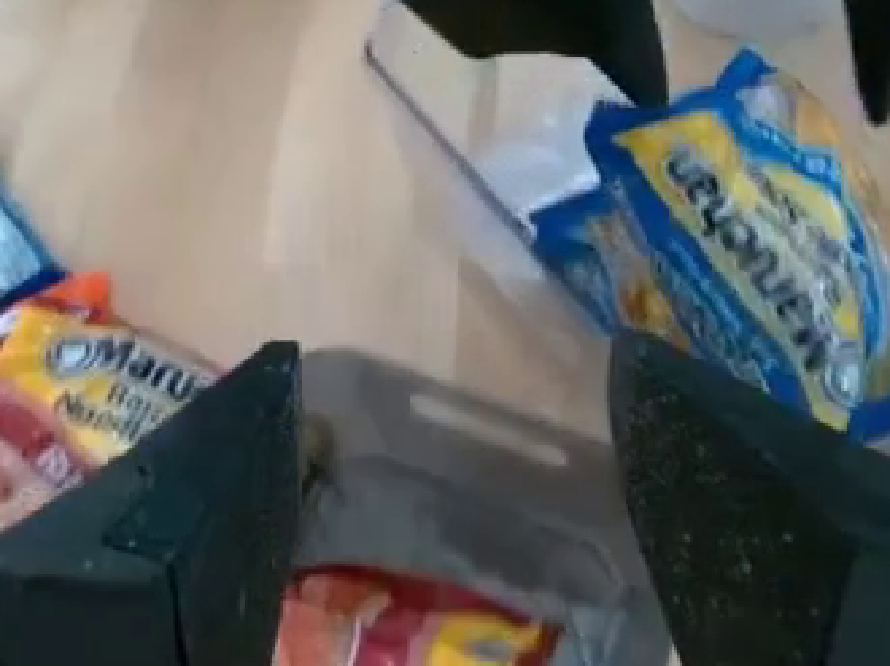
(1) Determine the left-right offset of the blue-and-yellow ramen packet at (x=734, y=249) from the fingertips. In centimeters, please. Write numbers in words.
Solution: Right: ten centimetres
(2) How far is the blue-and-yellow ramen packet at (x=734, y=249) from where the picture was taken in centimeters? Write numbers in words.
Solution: Twenty-seven centimetres
